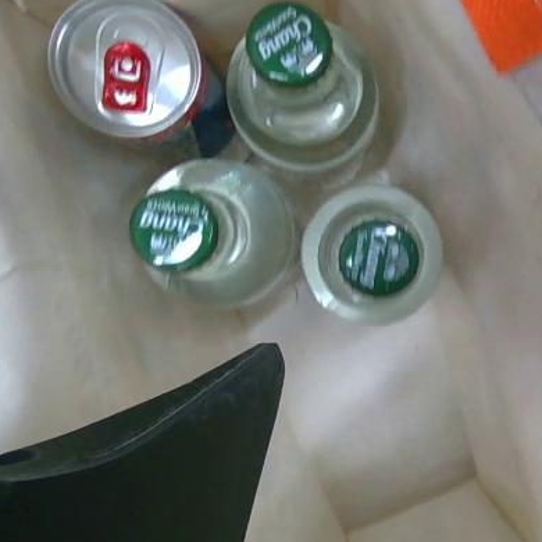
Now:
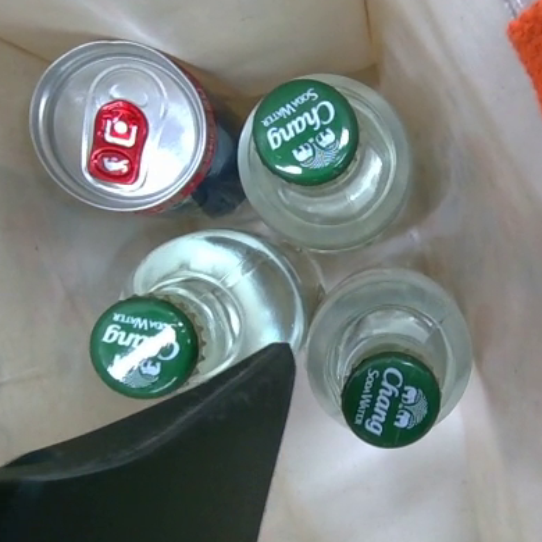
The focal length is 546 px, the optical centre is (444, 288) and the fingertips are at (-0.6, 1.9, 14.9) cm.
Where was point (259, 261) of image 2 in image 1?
[256, 182]
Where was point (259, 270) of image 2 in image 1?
[257, 188]
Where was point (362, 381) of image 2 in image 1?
[353, 244]
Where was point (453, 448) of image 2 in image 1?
[436, 345]
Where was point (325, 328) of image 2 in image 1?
[317, 231]
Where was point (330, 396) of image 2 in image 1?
[328, 273]
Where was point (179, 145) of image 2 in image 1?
[177, 80]
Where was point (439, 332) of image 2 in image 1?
[414, 224]
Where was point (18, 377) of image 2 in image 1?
[70, 262]
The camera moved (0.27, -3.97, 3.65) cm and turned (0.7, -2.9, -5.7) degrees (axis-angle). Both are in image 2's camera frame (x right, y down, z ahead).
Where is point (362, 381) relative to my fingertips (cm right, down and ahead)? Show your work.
Match in image 1: (353, 244)
Lens distortion: small
With the camera's turn undone = (353, 244) rotated by (-0.7, 2.9, 5.7) degrees = (386, 244)
Shift in y = 244 − 381 = -137 px
Pixels from centre = 244 − 288 = -44 px
Depth = (focal length × move down − pixels from centre × move ahead) / shift = (546 × (-3.97) − (-44) × 3.65) / (-137) = (-2167.62 − (-160.6)) / (-137) = -2007.02 / (-137) = 14.6 cm
Right of the camera = (x − centre x) × depth / focal length = (362 − 444) × 14.6 / 546 = -2.2 cm
Down from the camera = (y − centre y) × depth / focal length = (381 − 288) × 14.6 / 546 = 2.5 cm
Offset = (right, down, depth) − fingertips = (-2.2, 2.5, 14.6) − (-0.6, 1.9, 14.9) = (-1.6, 0.6, -0.3) cm
If I closed now, would that point be between the fingertips? yes
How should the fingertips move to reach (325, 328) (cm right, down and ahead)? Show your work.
Match in image 1: (317, 231)
Lens distortion: small
With the camera's turn undone = (317, 231) rotated by (-0.7, 2.9, 5.7) degrees = (352, 227)
Shift in y = 227 − 328 = -101 px
Pixels from centre = 227 − 288 = -61 px
Depth = (focal length × move down − pixels from centre × move ahead) / shift = (546 × (-3.97) − (-61) × 3.65) / (-101) = (-2167.62 − (-222.65)) / (-101) = -1944.97 / (-101) = 19.3 cm
Right of the camera = (x − centre x) × depth / focal length = (325 − 444) × 19.3 / 546 = -4.2 cm
Down from the camera = (y − centre y) × depth / focal length = (328 − 288) × 19.3 / 546 = 1.4 cm
Offset = (right, down, depth) − fingertips = (-4.2, 1.4, 19.3) − (-0.6, 1.9, 14.9) = (-3.6, -0.5, 4.4) cm
If I closed now, would that point be between the fingertips? no
